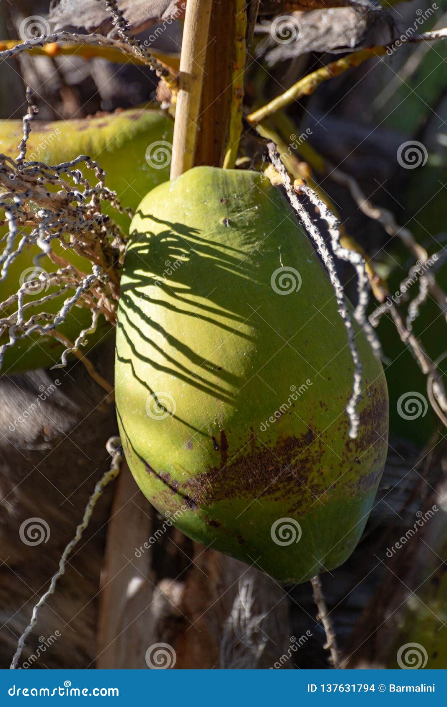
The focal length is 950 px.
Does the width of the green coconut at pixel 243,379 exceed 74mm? yes
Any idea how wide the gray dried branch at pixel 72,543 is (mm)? 6mm
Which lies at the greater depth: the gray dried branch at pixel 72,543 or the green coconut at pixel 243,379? the gray dried branch
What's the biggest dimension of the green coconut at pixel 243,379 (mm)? 229mm
